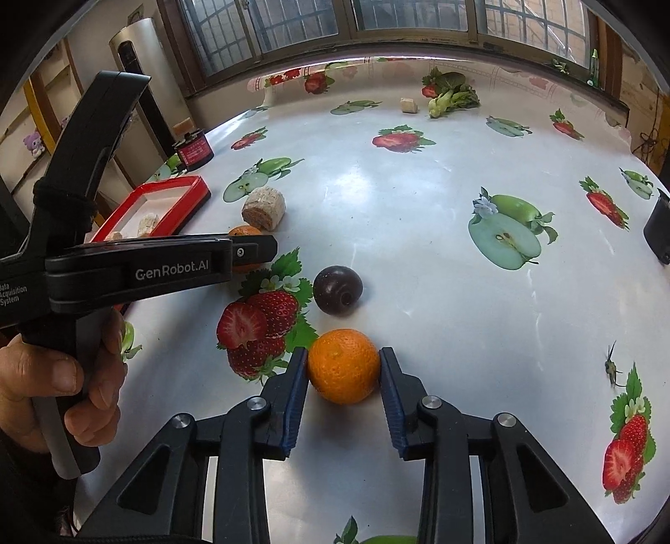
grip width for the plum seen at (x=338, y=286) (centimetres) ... 2.5
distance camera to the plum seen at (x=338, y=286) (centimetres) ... 13.5
